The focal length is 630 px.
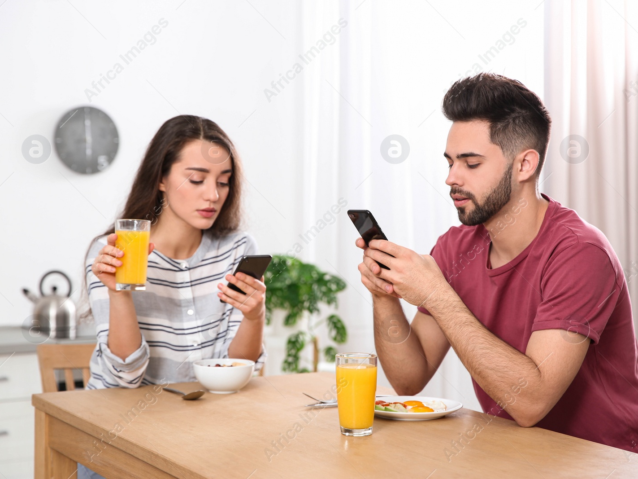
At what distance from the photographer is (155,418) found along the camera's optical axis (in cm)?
122

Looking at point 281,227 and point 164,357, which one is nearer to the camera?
point 164,357

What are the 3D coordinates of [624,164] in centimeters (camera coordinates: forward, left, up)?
(199, -95, 23)

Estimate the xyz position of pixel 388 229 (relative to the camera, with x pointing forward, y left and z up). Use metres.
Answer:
(2.76, -0.30, 0.04)

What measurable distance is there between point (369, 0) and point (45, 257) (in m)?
1.99

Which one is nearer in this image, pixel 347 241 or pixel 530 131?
pixel 530 131

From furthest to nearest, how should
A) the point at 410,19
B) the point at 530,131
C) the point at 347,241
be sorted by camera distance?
the point at 347,241 → the point at 410,19 → the point at 530,131

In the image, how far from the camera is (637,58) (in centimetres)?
197

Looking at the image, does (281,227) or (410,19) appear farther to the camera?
(281,227)

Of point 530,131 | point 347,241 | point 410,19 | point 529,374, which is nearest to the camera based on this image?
point 529,374

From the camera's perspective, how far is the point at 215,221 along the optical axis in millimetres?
1923

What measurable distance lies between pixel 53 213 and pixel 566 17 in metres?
2.39

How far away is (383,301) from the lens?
1466 mm

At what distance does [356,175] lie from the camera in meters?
3.09

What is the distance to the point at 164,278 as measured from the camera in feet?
5.68

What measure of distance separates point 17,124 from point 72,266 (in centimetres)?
72

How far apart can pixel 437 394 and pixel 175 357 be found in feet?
3.90

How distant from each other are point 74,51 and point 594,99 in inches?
93.0

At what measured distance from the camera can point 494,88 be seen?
150 centimetres

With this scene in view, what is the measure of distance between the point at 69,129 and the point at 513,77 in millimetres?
2075

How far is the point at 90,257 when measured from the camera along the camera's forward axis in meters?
1.68

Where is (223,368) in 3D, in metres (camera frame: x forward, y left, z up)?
(1.42, 0.22, -0.29)

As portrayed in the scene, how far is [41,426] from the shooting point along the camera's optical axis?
138cm
